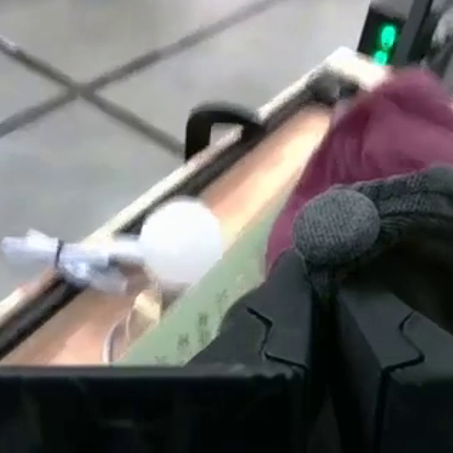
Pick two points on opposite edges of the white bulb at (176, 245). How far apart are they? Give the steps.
Actual span ≈ 5.8 cm
Endpoints: (149, 272), (210, 212)
Span in the image = √((210 − 149)² + (272 − 212)²) = 86 px
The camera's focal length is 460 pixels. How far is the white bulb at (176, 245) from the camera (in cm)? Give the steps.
Depth = focal length × actual span ÷ span in the image = 460 × 5.8 ÷ 86 = 31.0 cm
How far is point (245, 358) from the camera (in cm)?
6.0
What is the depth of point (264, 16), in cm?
286.0
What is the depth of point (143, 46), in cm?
237.3
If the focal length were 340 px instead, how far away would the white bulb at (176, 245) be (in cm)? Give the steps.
Depth = focal length × actual span ÷ span in the image = 340 × 5.8 ÷ 86 = 22.9 cm
